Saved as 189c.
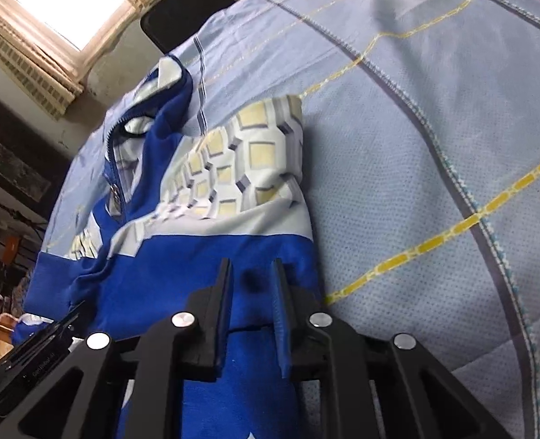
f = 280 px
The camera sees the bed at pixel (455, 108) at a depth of 5.0 in.
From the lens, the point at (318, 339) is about 3.0 in away.
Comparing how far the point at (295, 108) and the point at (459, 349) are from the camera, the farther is the point at (295, 108).
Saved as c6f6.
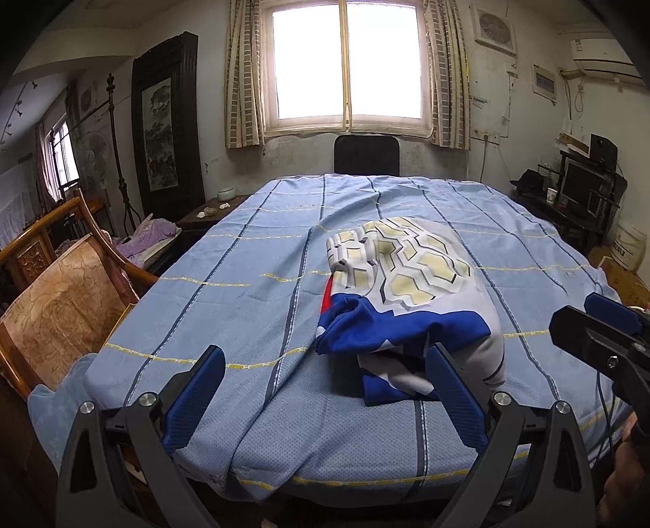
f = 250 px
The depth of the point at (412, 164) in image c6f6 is 59.4 in.
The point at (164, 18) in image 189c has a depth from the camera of 37.8 in.
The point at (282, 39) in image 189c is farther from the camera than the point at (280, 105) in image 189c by 4.7 in.
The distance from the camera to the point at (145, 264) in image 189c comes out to 6.8 in.
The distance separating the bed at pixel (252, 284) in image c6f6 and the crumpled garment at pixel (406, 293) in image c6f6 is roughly 8.6 in.
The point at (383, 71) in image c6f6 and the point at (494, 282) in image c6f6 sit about 64.7 in from each other.
